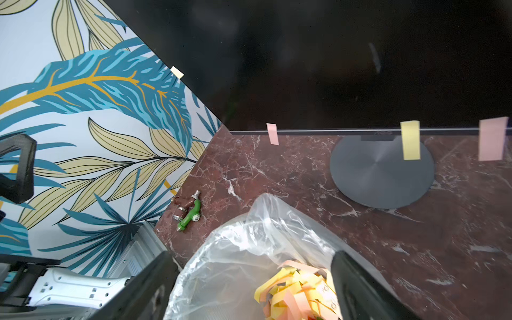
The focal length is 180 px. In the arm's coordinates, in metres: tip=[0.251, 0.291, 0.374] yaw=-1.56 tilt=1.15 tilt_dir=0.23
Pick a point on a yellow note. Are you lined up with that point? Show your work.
Yellow note: at (410, 140)
Going straight down, the gripper lands at: (326, 288)
Gap right in the image ≈ 0.172 m
Gap up in the image ≈ 0.165 m
Image right, in the arm's axes = (cos(yaw), sin(yaw)) = (cos(-1.56), sin(-1.56)) = (0.011, -1.000)
Image up, in the arm's axes = (-sin(yaw), cos(yaw)) = (1.000, 0.011)
Move = gap right · image right + gap up · image up = 0.172 · (0.011, -1.000) + 0.165 · (1.000, 0.011) = (0.167, -0.170) m
Goal = tip + move = (0.251, 0.291) + (0.167, -0.170) = (0.418, 0.121) m
Length of the move = √(0.167² + (-0.170)²) = 0.238 m
Lined up (within 0.02 m)? 0.238 ≥ 0.02, so no
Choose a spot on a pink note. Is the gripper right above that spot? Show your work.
Pink note: at (273, 134)
Going straight down, the gripper lands at: (326, 288)
Gap right in the image ≈ -0.037 m
Gap up in the image ≈ 0.252 m
Image right, in the arm's axes = (cos(yaw), sin(yaw)) = (cos(-1.56), sin(-1.56)) = (0.011, -1.000)
Image up, in the arm's axes = (-sin(yaw), cos(yaw)) = (1.000, 0.011)
Move = gap right · image right + gap up · image up = -0.037 · (0.011, -1.000) + 0.252 · (1.000, 0.011) = (0.252, 0.040) m
Goal = tip + move = (0.251, 0.291) + (0.252, 0.040) = (0.503, 0.331) m
Length of the move = √(0.252² + 0.040²) = 0.255 m
Lined up (within 0.02 m)? 0.255 ≥ 0.02, so no
